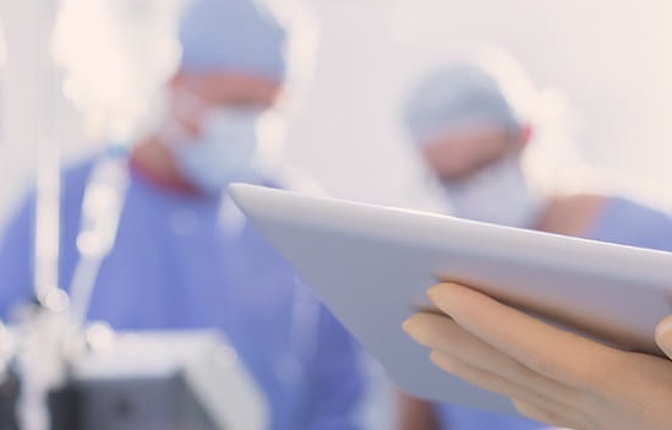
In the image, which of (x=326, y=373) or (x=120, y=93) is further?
(x=326, y=373)

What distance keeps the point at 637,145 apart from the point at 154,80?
284 centimetres

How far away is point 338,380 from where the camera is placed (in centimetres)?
262

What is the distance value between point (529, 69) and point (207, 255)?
85.2 inches

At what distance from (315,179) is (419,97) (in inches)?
68.2

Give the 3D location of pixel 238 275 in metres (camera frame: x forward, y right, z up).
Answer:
(2.57, -0.21, -0.13)

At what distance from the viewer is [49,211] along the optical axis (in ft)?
6.50

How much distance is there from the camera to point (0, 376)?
1.44m

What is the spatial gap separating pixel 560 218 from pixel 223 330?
0.80 m

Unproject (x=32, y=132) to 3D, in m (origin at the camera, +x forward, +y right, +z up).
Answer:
(2.93, -0.75, 0.20)

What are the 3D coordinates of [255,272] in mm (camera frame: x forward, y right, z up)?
(2574, -176, -126)

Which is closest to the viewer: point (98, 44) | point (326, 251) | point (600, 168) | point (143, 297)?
point (326, 251)

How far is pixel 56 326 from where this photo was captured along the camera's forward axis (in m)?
1.46

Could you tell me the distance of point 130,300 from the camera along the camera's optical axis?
2.49 meters

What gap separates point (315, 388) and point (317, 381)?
18mm

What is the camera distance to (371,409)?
2.73m

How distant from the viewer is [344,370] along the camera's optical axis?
263 centimetres

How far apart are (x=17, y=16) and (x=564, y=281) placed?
2.25 m

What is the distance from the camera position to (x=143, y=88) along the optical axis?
70.3 inches

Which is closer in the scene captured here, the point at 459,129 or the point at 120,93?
the point at 120,93

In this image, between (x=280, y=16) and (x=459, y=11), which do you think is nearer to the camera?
(x=280, y=16)

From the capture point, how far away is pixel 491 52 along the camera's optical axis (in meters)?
4.20

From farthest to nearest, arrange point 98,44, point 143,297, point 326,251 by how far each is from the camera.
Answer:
point 143,297, point 98,44, point 326,251
